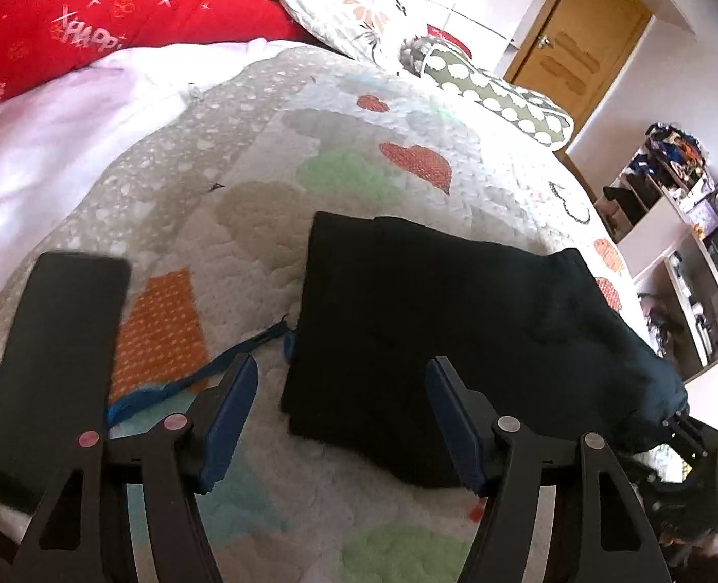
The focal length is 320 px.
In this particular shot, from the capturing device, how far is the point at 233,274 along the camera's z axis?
184 mm

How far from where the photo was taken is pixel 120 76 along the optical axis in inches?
11.34

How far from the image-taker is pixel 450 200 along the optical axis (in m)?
0.310

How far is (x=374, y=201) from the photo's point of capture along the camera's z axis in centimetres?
26.5

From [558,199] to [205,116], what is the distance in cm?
51.6

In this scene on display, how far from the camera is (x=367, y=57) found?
0.496 meters

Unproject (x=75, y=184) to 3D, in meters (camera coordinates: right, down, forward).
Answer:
(-0.230, -0.087, 0.170)

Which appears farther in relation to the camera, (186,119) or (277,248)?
(186,119)

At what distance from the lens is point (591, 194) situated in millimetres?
2083

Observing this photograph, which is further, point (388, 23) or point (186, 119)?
point (388, 23)

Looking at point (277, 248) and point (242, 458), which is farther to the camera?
point (277, 248)

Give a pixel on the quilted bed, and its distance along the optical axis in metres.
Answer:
[252, 155], 0.253 metres

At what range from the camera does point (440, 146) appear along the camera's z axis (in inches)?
15.04

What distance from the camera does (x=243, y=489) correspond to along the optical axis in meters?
0.120

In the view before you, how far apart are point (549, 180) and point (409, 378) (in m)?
0.513

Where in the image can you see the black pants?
(448, 330)

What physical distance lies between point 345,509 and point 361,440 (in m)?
0.038

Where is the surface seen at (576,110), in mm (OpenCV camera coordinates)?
(2077, -1671, 2096)

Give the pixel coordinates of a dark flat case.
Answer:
(56, 371)

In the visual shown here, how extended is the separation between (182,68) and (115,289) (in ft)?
1.257
